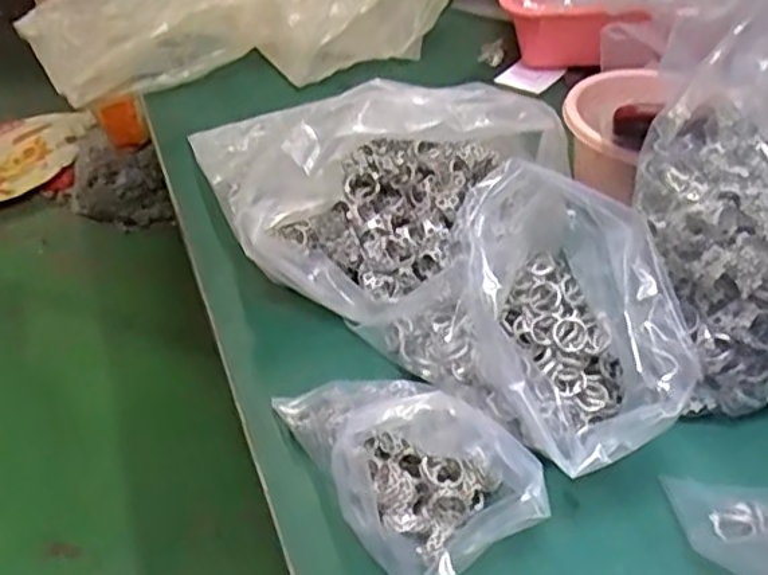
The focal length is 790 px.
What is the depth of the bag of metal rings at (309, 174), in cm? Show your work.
Edges: (237, 240), (567, 140)
Physical size ≈ 22.9 cm
Apparent size = √((567 - 237)² + (240 - 140)²) = 345 px
Depth = focal length × physical size / apparent size = 790 × 22.9 / 345 = 52.4 cm
